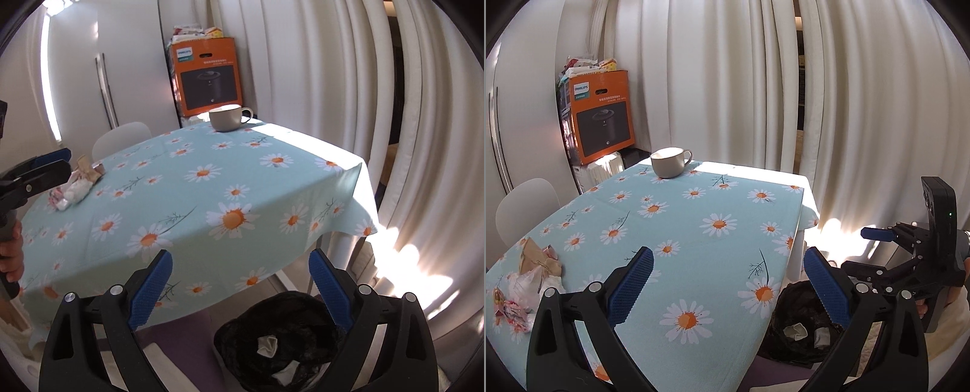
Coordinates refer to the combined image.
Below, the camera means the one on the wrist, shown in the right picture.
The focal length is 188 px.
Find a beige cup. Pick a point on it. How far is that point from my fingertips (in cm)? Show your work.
Where the fingertips would meet: at (727, 245), depth ≈ 13.1 cm
Beige cup: at (668, 163), depth ≈ 49.3 cm
Forward = object depth − fingertip depth = 49.3 − 13.1 = 36.2 cm
Right of the fingertips ≈ -16.0 cm
Down from the fingertips ≈ -12.8 cm
Total distance = √(forward² + right² + down²) = √(36.2² + (-16.0)² + (-12.8)²) = 41.6 cm
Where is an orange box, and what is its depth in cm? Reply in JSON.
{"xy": [602, 114], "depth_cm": 85.4}
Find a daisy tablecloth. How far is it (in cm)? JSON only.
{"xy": [697, 211], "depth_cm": 37.6}
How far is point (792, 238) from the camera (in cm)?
29.6
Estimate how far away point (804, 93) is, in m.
0.697
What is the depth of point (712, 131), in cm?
92.3
